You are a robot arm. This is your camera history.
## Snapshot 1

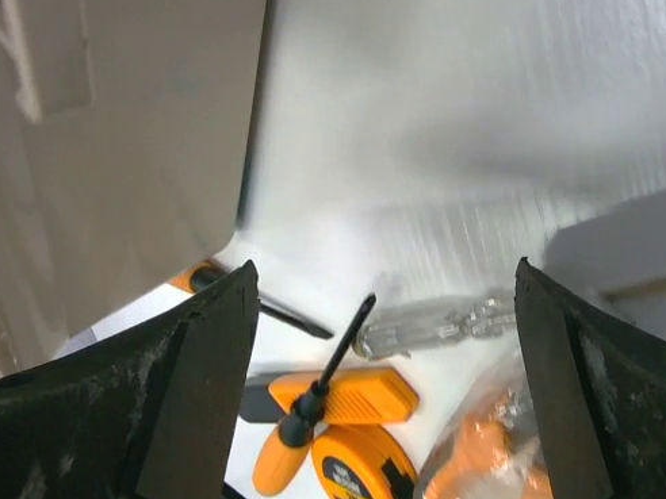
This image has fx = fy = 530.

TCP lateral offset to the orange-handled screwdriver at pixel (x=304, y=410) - left: 41mm
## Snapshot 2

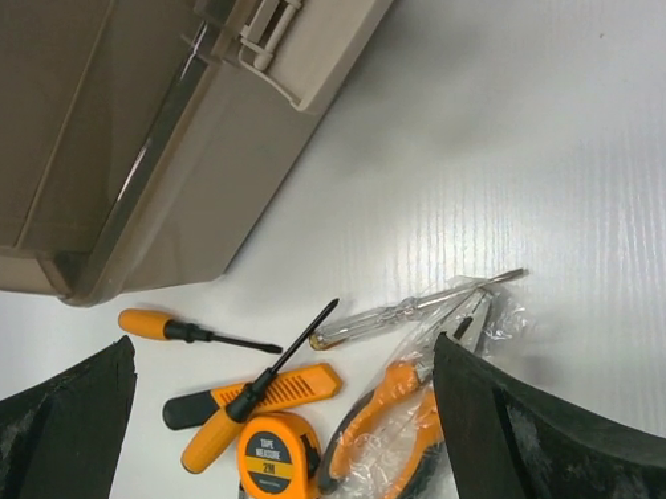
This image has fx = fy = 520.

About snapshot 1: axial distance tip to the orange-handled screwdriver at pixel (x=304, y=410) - 5mm
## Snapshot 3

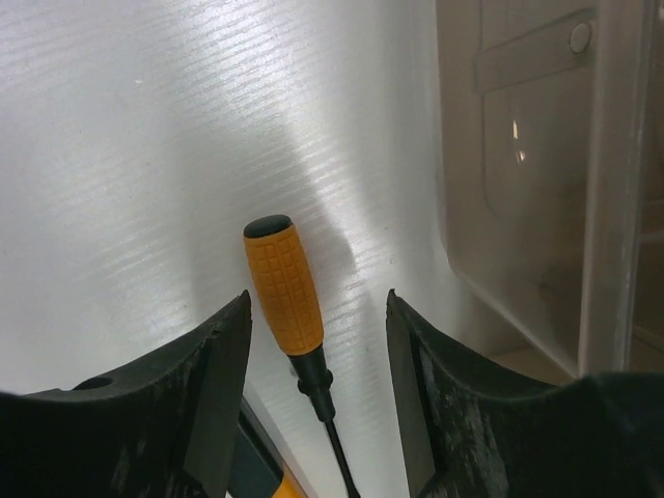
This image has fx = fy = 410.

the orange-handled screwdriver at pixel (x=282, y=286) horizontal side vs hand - left
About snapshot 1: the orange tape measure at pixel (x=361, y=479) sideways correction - left: 14mm
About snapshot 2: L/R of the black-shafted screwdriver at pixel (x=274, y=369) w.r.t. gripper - left
